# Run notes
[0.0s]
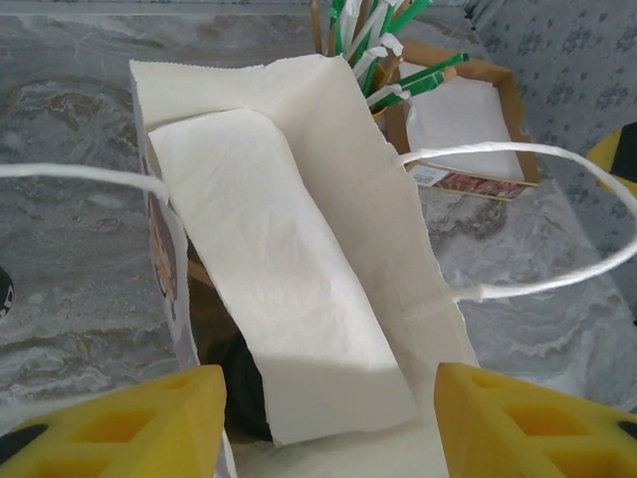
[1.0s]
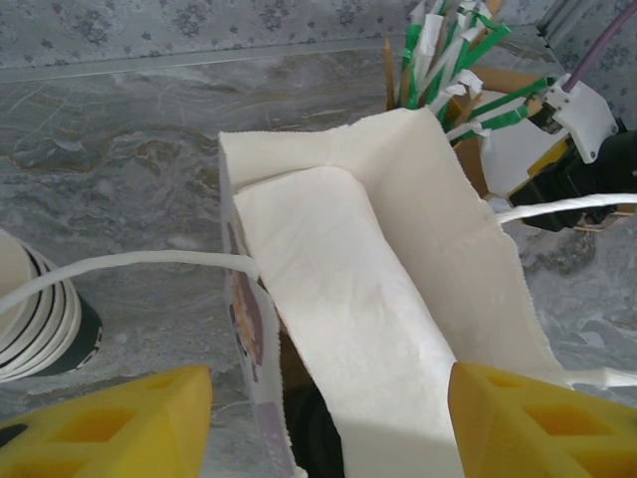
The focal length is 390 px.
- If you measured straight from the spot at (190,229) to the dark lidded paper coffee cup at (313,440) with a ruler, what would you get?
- about 26.9 cm
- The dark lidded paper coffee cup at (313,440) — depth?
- about 26.1 cm
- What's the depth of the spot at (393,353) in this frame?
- about 20.4 cm
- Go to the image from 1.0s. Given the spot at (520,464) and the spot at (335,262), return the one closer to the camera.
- the spot at (520,464)
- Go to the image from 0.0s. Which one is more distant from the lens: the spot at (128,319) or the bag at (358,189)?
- the spot at (128,319)
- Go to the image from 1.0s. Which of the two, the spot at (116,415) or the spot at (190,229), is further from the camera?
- the spot at (190,229)
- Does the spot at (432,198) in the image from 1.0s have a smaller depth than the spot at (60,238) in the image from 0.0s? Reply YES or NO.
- YES
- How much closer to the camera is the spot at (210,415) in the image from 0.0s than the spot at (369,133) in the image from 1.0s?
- 11.7 cm
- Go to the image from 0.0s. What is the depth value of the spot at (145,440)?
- about 6.0 cm
